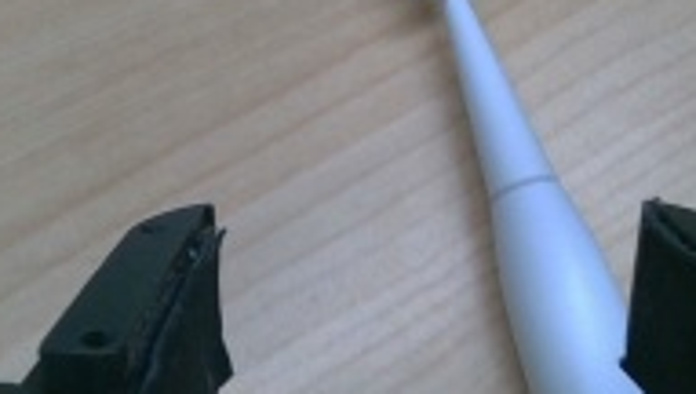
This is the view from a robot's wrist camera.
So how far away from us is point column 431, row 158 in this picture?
19.2 cm

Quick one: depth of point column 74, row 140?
18.9 cm

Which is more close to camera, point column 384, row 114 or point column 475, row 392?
Point column 475, row 392

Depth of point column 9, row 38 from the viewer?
19.9 cm

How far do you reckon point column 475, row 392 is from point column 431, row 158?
5.6 cm

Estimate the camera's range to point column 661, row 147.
19.7 cm

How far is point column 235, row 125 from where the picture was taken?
19.3 cm

